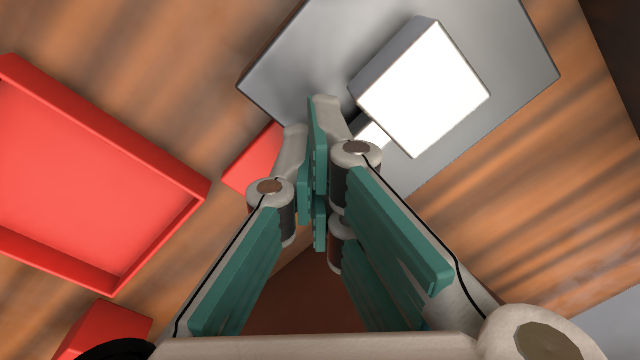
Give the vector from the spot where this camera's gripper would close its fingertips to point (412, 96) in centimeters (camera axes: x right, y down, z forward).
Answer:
(4.3, -2.6, 0.2)

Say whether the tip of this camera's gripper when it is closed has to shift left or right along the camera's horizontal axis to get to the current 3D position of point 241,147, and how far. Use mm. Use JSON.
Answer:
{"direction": "left", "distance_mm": 47}

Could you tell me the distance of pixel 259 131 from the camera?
0.20m

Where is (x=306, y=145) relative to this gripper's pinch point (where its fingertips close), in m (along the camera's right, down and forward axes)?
(-0.001, -0.004, -0.010)

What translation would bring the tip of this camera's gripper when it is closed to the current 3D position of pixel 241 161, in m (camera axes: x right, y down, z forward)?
(-0.045, -0.002, 0.062)

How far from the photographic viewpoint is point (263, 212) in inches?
3.37

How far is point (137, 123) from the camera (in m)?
0.19

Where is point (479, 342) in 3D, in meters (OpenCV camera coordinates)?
(0.022, 0.022, 0.042)

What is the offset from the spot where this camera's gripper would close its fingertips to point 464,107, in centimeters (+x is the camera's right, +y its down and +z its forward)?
(6.7, -2.3, 0.7)

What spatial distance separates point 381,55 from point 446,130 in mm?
45

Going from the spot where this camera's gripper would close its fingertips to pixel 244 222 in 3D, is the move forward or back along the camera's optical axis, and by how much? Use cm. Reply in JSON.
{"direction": "back", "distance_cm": 4.8}

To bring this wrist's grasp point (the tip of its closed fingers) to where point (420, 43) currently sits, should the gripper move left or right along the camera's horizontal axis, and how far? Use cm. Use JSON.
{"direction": "right", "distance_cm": 4.3}

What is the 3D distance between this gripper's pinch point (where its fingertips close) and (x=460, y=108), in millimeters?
70

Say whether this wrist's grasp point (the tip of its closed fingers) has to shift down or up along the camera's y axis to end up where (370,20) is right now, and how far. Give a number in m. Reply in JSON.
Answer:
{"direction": "up", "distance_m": 0.063}

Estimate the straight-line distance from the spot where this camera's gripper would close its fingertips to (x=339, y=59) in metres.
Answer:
0.05

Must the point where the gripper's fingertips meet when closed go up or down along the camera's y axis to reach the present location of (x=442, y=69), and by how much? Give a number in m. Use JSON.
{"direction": "up", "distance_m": 0.036}

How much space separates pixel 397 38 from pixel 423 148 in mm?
50

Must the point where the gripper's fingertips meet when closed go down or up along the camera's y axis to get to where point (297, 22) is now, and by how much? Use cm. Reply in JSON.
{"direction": "up", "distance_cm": 6.1}

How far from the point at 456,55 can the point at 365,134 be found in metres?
0.05

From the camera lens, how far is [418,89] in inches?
5.16
